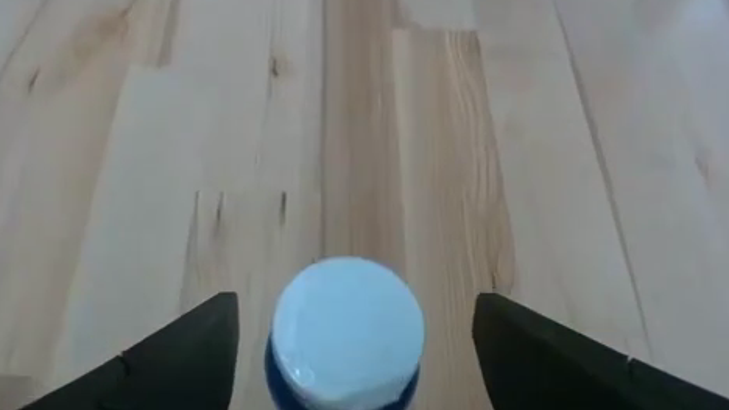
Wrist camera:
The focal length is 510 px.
The white cap sits two centimetres from the gripper's fingertips.
